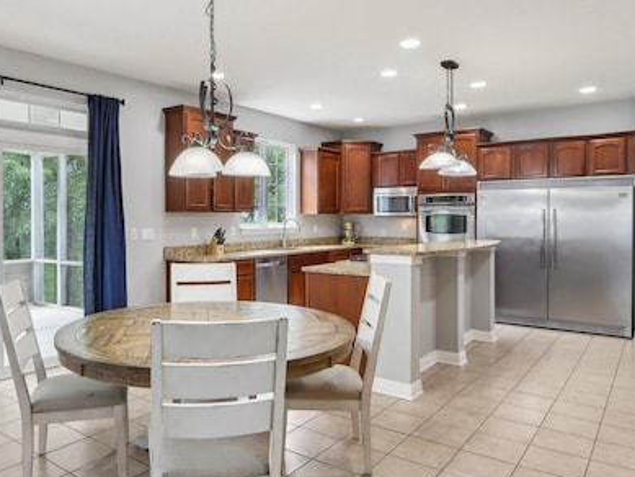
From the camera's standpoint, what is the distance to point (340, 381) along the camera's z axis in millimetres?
2701

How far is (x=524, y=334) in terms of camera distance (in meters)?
5.96

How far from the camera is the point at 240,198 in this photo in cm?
588

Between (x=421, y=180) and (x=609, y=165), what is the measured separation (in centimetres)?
212

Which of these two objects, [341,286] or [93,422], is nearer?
[93,422]

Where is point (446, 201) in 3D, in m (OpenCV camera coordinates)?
(1.63, -0.48, 6.91)

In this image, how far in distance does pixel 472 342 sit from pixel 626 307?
5.58 feet

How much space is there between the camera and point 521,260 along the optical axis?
6296 mm

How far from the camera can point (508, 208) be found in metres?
6.37

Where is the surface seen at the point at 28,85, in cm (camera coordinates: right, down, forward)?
(-231, -122, 401)

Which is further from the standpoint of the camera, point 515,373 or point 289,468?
point 515,373

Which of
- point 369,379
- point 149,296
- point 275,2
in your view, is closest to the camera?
point 369,379

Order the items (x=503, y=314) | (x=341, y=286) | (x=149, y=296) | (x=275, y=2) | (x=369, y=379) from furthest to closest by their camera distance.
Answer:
(x=503, y=314), (x=149, y=296), (x=341, y=286), (x=275, y=2), (x=369, y=379)

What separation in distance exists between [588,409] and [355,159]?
4.71m

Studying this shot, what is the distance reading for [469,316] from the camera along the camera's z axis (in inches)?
220

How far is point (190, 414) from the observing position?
1.76 m

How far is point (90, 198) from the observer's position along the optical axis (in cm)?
438

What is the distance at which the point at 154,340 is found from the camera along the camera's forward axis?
1681 millimetres

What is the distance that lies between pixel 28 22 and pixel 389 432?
352 centimetres

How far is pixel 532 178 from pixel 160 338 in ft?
18.5

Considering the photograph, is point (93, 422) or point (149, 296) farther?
point (149, 296)

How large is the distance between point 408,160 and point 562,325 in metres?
2.80

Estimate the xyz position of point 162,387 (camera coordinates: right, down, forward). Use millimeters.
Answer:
(-510, 486, 1734)
